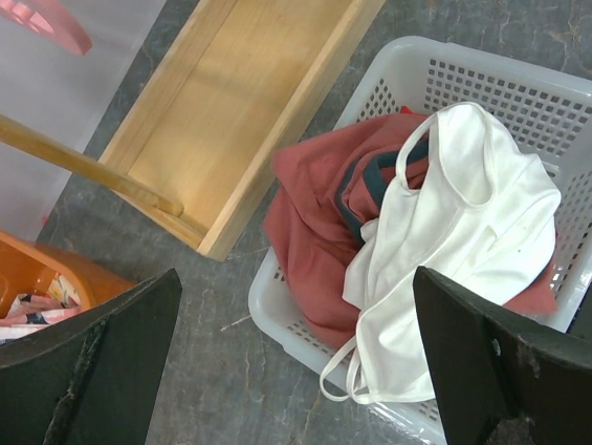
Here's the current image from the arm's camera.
deeper of the surface at (540,314) and the surface at (216,172): surface at (216,172)
3D dist the surface at (267,4) to the surface at (514,97) (cm): 40.0
the surface at (267,4) depth estimate (cm): 62.7
3D distance between the surface at (540,314) and the surface at (216,172) (cm): 43.1
line length the surface at (266,290) to the surface at (538,313) (cm): 24.6
the surface at (538,313) depth from viewpoint (cm): 32.0
the surface at (266,290) depth from viewpoint (cm): 42.5
